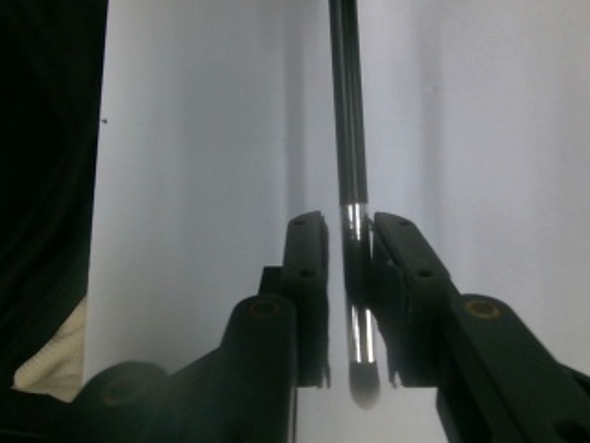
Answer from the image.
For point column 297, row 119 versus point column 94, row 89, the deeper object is point column 94, row 89.
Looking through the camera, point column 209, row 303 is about 175 mm away.
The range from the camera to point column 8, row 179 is 226 mm.
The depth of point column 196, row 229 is 174 mm.
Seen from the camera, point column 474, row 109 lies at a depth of 164 mm.
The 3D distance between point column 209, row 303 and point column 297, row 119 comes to 88 mm.
